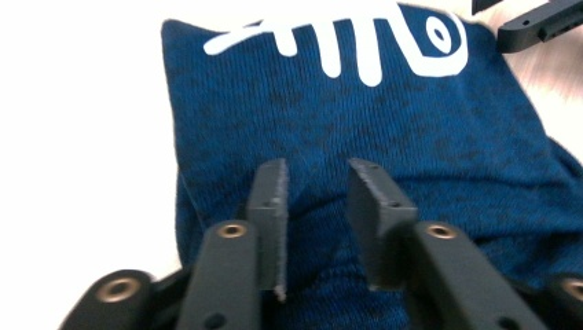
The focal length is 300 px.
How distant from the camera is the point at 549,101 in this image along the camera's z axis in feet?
0.72

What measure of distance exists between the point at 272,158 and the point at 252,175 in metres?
0.01

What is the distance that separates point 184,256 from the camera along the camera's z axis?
0.395 feet

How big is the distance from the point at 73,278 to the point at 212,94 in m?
0.10

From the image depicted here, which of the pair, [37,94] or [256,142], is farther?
[37,94]

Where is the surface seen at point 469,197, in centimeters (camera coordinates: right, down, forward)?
(8.4, 1.5, 14.0)

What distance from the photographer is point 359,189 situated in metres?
0.09

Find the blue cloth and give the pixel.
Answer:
(358,117)

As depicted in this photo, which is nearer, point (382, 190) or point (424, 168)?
point (382, 190)

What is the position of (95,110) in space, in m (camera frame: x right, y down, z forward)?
(-0.109, -0.030, 0.165)

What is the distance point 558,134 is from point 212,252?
253 millimetres

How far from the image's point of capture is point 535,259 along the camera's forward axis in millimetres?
150

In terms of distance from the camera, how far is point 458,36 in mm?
175

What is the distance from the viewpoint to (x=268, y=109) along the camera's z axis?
0.12 m

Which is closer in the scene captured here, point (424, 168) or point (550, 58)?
point (424, 168)

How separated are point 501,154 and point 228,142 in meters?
0.14

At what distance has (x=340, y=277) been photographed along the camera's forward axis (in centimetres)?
10.1

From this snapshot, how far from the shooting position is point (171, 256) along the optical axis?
0.458 ft
